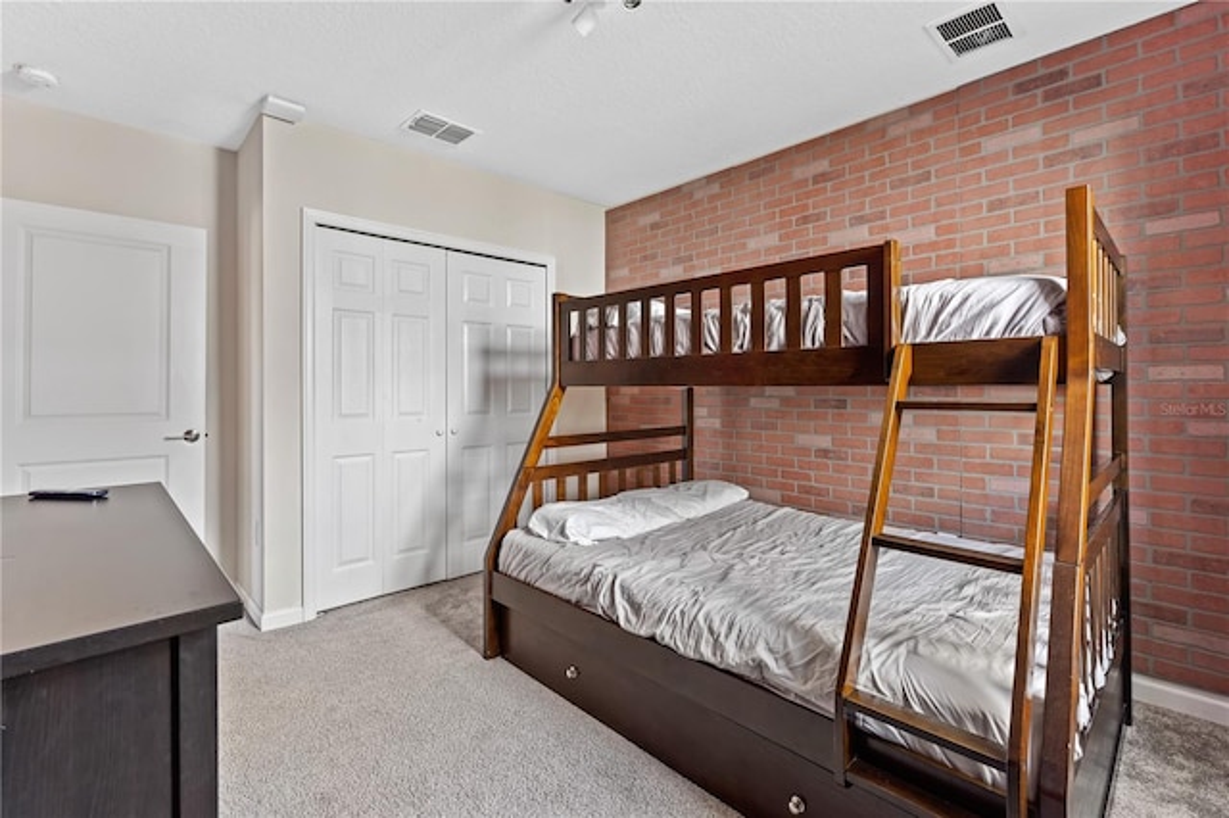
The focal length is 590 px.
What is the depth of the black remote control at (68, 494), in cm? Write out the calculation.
Opposite edges: (27, 495), (108, 495)
Actual size across the view ≈ 21.9 cm
Size in pixels = 108 - 27 = 81 px
Depth = focal length * actual size / size in pixels = 590 * 21.9 / 81 = 159.5 cm
